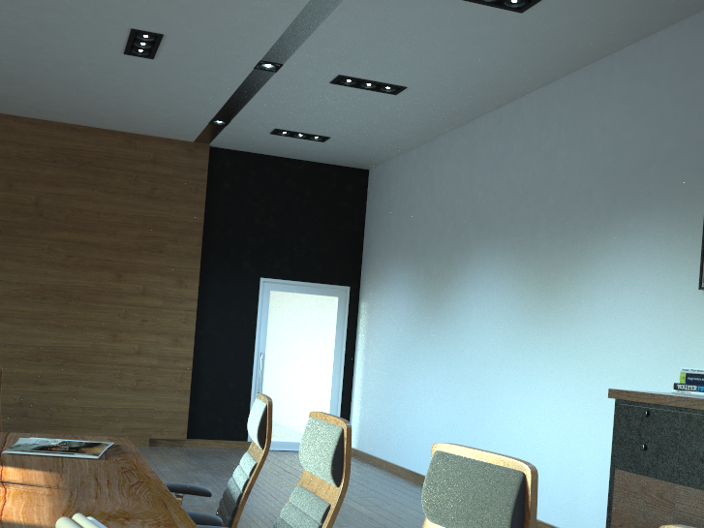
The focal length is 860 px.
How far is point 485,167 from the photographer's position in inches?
330

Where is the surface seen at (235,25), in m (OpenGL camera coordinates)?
(-0.88, 1.79, -6.63)

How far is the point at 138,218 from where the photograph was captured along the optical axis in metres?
10.2

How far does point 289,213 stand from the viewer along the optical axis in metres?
11.0

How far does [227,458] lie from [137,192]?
3.34 meters

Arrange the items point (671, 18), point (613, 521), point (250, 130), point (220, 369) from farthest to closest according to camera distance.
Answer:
point (220, 369) → point (250, 130) → point (671, 18) → point (613, 521)

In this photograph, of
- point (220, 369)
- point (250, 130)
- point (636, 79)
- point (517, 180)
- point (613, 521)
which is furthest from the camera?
point (220, 369)

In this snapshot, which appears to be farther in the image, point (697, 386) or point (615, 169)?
point (615, 169)

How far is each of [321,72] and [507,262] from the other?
233 centimetres

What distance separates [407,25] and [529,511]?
16.7 ft

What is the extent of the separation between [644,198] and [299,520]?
168 inches

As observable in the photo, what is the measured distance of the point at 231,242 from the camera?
1069 cm

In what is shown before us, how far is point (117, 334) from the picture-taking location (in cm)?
1003

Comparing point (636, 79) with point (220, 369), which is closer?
point (636, 79)

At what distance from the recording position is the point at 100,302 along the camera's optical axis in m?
9.99

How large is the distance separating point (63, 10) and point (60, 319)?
170 inches

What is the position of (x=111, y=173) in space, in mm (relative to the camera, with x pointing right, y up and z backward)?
(-2838, 1060, -10152)

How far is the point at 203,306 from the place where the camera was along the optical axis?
1051cm

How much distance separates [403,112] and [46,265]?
445cm

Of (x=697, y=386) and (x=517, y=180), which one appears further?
(x=517, y=180)

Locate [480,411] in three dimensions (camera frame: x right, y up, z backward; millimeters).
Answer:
(1190, -1361, -7898)

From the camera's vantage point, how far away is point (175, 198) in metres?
10.4

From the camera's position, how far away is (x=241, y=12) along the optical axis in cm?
635
